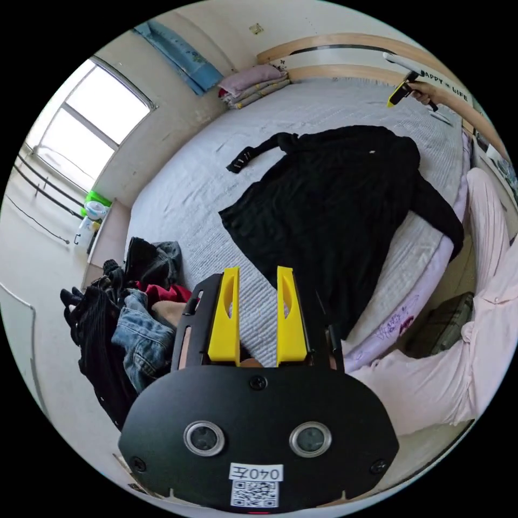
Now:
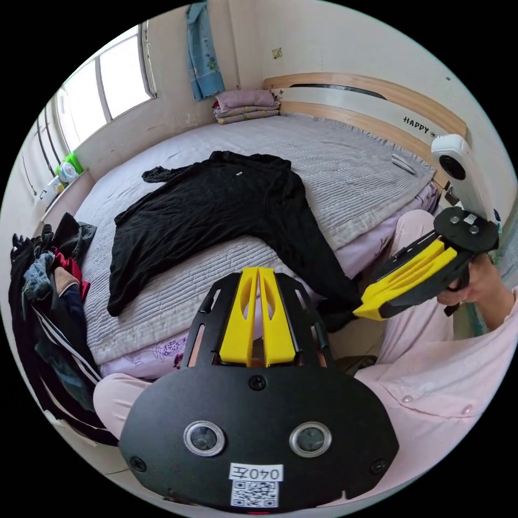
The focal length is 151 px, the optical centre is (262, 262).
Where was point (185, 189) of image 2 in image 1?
[297, 171]
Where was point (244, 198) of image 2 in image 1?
[376, 172]
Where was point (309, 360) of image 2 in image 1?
on the gripper
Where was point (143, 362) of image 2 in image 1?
[366, 350]
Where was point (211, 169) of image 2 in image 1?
[302, 146]
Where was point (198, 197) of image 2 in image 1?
[326, 175]
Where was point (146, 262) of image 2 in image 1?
[327, 252]
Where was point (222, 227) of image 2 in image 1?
[382, 202]
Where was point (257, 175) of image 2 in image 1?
[363, 148]
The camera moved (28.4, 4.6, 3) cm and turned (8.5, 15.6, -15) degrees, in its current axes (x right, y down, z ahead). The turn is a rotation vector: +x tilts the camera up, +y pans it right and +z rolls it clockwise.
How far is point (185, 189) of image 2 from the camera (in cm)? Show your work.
Same point in image 1: (297, 171)
Lens distortion: too large to triangulate
Estimated depth ≈ 40.6 cm
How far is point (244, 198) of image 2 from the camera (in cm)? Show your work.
Same point in image 1: (376, 172)
Lens distortion: too large to triangulate
Estimated depth ≈ 34.4 cm
